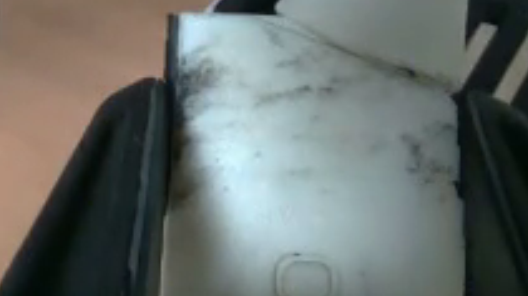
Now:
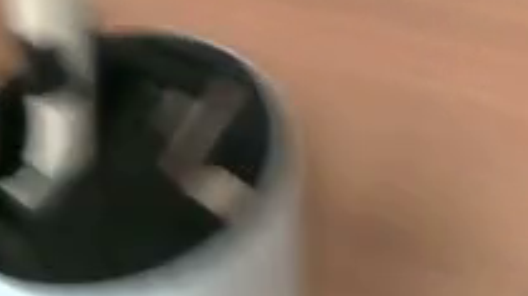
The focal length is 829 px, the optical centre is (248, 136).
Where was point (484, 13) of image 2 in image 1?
out of view
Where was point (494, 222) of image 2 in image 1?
out of view
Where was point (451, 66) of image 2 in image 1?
out of view
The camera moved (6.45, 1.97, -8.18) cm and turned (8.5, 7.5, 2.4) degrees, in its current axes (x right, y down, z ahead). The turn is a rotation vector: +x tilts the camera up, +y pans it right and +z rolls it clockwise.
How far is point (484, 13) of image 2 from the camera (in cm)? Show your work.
Same point in image 1: out of view, so can't triangulate
Depth ≈ 70.1 cm
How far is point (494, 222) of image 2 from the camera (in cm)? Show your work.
Same point in image 1: out of view, so can't triangulate
Depth ≈ 55.6 cm
